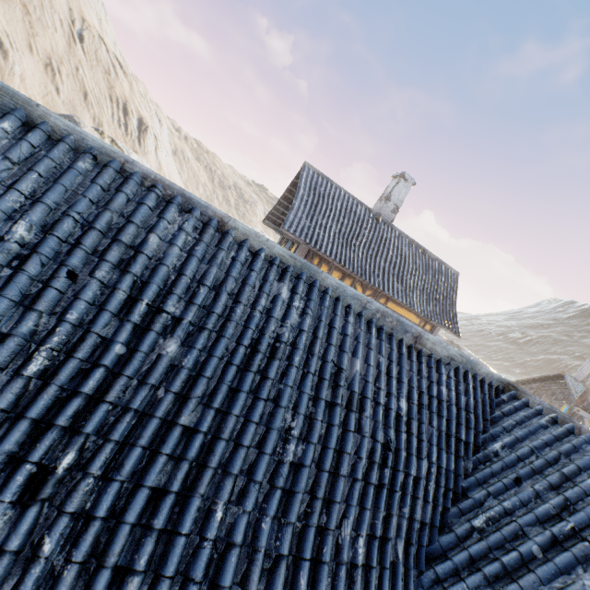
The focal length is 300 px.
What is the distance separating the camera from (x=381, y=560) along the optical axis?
9.27 feet

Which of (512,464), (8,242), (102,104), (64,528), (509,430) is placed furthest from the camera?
(102,104)

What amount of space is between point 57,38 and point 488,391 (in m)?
71.2

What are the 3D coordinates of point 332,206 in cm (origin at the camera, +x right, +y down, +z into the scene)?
(160, -381, 1263)

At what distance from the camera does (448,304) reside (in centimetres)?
1479

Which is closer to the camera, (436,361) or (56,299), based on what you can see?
(56,299)

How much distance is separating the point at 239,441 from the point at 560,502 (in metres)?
3.48

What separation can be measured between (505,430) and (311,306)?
3300 mm

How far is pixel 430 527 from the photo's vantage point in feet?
10.7

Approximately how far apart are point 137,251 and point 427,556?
4.22 m

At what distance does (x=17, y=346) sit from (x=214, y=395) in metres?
1.39

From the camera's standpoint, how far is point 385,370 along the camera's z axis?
11.8 feet

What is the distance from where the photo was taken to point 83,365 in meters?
2.15

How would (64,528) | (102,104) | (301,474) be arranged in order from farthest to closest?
(102,104) → (301,474) → (64,528)

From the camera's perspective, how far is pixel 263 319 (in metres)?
2.96

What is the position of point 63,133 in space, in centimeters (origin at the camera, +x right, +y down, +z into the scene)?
(-197, -138, 251)

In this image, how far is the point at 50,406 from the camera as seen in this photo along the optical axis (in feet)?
6.51

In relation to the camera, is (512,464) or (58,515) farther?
(512,464)

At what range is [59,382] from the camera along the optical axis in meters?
2.02

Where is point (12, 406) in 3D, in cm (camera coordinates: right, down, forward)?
(-180, 71, 188)

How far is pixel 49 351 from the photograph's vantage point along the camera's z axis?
6.69ft

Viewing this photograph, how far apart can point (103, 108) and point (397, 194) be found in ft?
193

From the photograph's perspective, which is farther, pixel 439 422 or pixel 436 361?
pixel 436 361
